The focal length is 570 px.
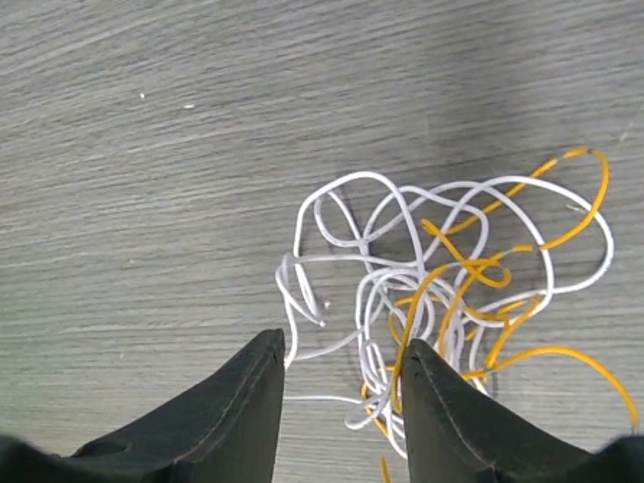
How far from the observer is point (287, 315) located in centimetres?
22.4

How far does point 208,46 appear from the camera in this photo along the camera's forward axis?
208mm

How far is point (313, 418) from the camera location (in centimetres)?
23.2

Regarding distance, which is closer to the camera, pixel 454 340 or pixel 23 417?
pixel 454 340

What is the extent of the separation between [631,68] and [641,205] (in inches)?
1.54

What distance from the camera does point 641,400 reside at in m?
0.176

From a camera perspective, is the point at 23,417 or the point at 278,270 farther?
the point at 23,417

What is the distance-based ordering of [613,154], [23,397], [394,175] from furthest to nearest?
[23,397] > [394,175] > [613,154]

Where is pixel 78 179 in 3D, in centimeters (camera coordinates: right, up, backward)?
(-10.5, 2.6, -25.0)

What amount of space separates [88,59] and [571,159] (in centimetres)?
18.5

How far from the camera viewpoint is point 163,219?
23.7cm

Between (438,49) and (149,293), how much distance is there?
15.8cm

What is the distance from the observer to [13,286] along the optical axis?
286 mm

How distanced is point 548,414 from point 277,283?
0.110 metres

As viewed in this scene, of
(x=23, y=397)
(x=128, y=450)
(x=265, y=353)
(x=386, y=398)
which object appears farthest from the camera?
(x=23, y=397)

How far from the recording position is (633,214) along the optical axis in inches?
6.47

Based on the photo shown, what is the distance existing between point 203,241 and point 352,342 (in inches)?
2.86

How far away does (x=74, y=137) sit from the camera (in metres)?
0.245

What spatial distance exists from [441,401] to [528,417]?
118mm

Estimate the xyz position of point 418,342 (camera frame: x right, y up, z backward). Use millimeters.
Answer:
(24, -25, -136)

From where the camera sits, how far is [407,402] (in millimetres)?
125

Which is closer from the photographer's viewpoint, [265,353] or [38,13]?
[265,353]

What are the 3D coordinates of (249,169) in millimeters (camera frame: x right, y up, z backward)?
(-27, 27, -214)
